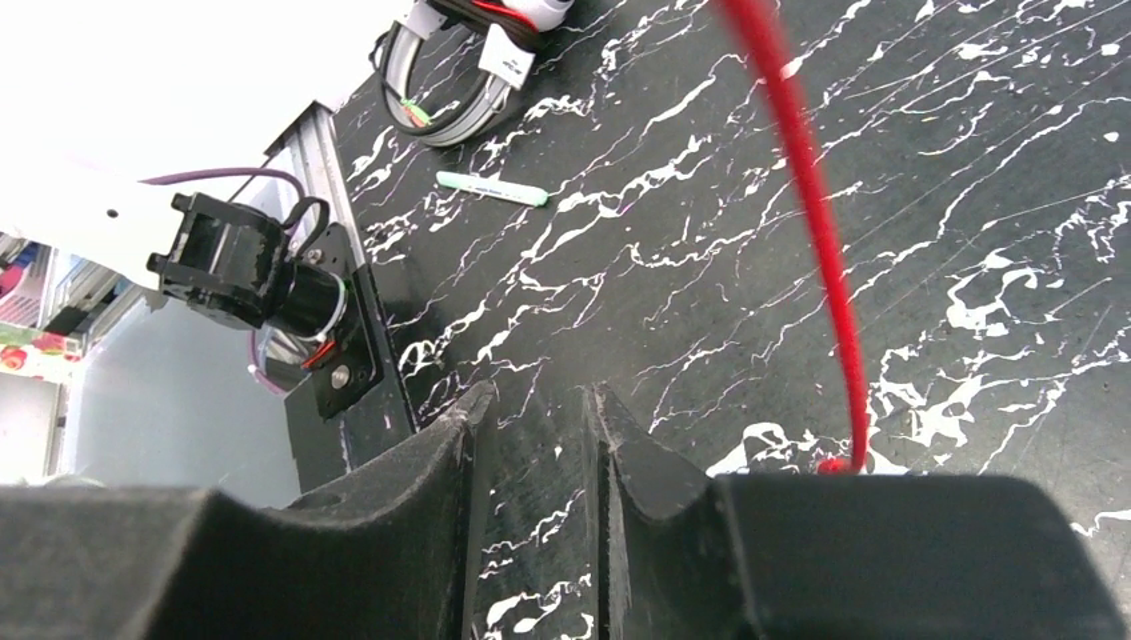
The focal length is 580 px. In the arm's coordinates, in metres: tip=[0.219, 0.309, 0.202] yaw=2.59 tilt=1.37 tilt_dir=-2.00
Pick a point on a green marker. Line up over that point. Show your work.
Green marker: at (531, 196)
Spot straight below the gripper: (738, 498)
Gap right in the image: about -0.119 m
Gap up in the image: about 0.232 m
Image right, in the arm's axes = (cos(yaw), sin(yaw)) = (cos(2.59), sin(2.59)) = (-0.852, 0.524)
Image up, in the arm's axes = (-sin(yaw), cos(yaw)) = (-0.524, -0.852)
Move = gap right * image right + gap up * image up = -0.119 * (-0.852, 0.524) + 0.232 * (-0.524, -0.852) = (-0.020, -0.260) m
Target = tip + move = (0.219, 0.309) + (-0.020, -0.260) = (0.199, 0.049) m
Distance to move = sqrt((-0.020)^2 + (-0.260)^2) = 0.261 m
Lined up already (within 0.02 m)? 0.261 >= 0.02, so no
